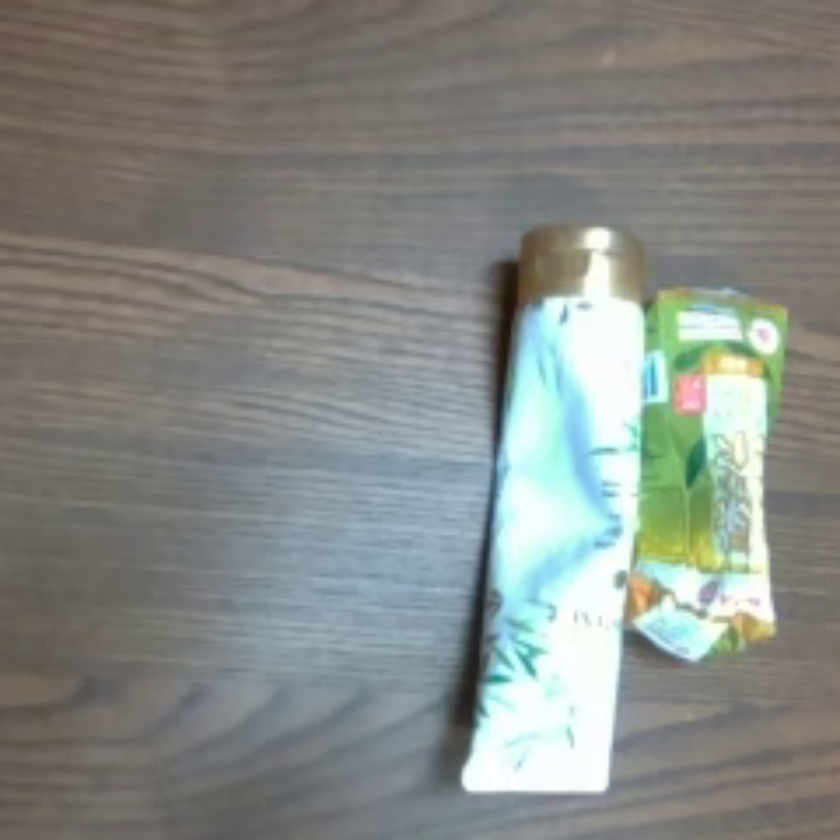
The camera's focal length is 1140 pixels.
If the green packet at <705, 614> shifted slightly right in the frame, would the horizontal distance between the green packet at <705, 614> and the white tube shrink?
No
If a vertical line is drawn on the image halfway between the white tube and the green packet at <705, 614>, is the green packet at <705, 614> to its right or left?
Right
